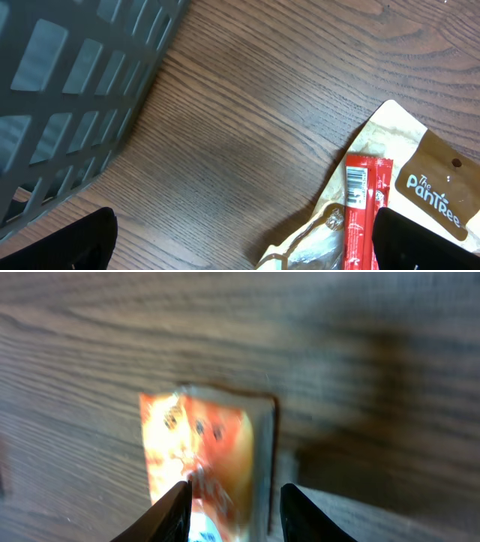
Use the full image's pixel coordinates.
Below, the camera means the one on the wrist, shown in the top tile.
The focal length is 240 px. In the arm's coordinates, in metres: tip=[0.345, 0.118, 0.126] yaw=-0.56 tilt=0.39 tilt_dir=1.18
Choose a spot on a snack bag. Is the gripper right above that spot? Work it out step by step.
Snack bag: at (409, 186)
Where the gripper would land: (249, 162)
Gap right in the image: about 0.129 m
Gap up in the image: about -0.012 m
Image right, in the arm's axes = (cos(yaw), sin(yaw)) = (cos(-0.56), sin(-0.56)) = (0.847, -0.531)
Image up, in the arm's axes = (-sin(yaw), cos(yaw)) = (0.531, 0.847)
Move = gap right * image right + gap up * image up = 0.129 * (0.847, -0.531) + (-0.012) * (0.531, 0.847) = (0.103, -0.079) m
New position = tip + move = (0.345, 0.118) + (0.103, -0.079) = (0.448, 0.039) m
Length of the move = sqrt(0.103^2 + (-0.079)^2) = 0.130 m
Lined up (within 0.02 m)? 0.130 >= 0.02, so no
